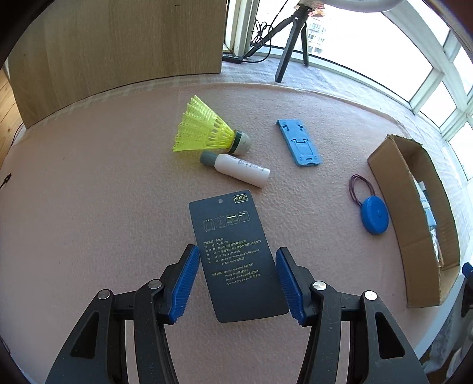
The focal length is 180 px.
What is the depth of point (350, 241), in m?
0.17
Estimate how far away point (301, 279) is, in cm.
8.2
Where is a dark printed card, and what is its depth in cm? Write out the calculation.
Location: (236, 254)
Opposite edges: (202, 268), (270, 249)
Apparent size = sqrt((270 - 202)**2 + (268 - 249)**2) = 71 px
Physical size ~ 4.9 cm
Depth = focal length * physical size / apparent size = 180 * 4.9 / 71 = 12.4 cm
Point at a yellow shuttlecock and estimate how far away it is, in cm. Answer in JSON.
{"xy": [204, 130], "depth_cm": 16.2}
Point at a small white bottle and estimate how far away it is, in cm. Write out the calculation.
Location: (236, 168)
Opposite edges: (201, 154), (267, 179)
Apparent size = sqrt((267 - 201)**2 + (179 - 154)**2) = 71 px
Physical size ~ 7.1 cm
Depth = focal length * physical size / apparent size = 180 * 7.1 / 71 = 18.0 cm
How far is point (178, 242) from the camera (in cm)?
15.5
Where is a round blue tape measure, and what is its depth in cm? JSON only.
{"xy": [375, 215], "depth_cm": 17.8}
